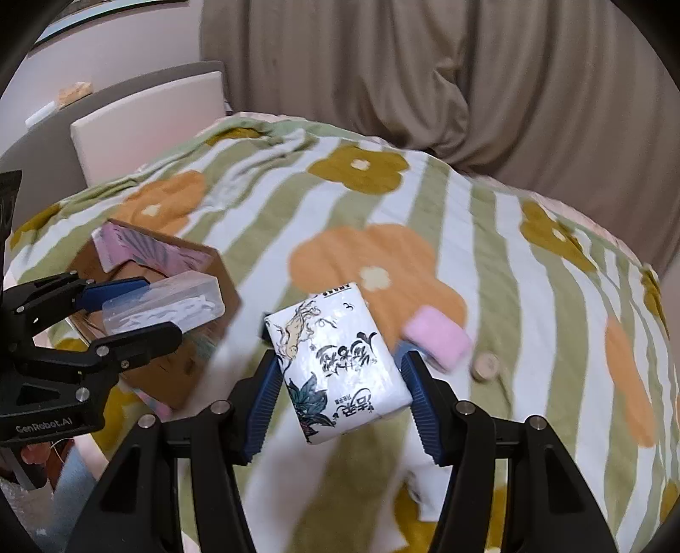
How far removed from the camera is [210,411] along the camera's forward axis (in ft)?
0.231

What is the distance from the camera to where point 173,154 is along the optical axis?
1.752 ft

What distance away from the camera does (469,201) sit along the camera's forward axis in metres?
0.576

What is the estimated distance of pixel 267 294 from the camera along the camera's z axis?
35.3 cm

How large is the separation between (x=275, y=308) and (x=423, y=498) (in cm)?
28.6

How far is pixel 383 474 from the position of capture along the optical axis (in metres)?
0.216

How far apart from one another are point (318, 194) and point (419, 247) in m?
0.233

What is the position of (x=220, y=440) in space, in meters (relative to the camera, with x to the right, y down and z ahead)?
(-0.034, 0.043, 0.061)

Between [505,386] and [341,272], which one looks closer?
[505,386]

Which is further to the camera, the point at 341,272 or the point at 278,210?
the point at 278,210

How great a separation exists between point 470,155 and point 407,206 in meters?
0.405

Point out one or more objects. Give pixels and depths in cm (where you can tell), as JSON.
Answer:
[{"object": "flowered striped blanket", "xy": [489, 238], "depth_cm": 45.8}, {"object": "white tissue pack", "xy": [340, 362], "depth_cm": 10.2}, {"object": "pink cloth", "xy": [438, 338], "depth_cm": 28.4}, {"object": "cardboard box", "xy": [170, 272]}, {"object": "small round tan lid", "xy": [487, 366], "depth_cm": 27.2}]

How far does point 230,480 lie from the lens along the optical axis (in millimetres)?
48

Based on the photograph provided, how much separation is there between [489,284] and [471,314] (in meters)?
0.072

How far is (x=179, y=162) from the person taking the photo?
0.541m

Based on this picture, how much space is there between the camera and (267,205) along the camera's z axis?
49.5 cm

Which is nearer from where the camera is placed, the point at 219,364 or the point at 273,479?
the point at 273,479

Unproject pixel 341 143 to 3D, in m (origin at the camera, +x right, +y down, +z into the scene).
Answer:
(0.006, -0.461, 0.726)
